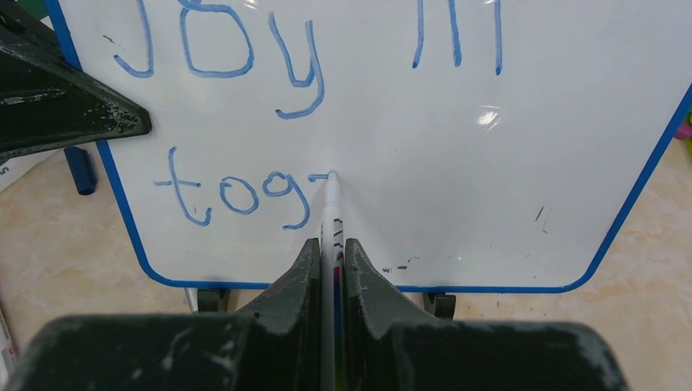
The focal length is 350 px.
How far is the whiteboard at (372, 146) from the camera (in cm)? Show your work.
Actual span ≈ 29.8 cm
Endpoints: (99, 146), (665, 146)
Span in pixels = 665 − 99 = 566 px
Distance from the camera = focal length × actual span / span in pixels = 350 × 29.8 / 566 = 18.4 cm
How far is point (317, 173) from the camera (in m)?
0.192
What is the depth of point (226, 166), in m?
0.190
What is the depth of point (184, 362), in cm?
3.1
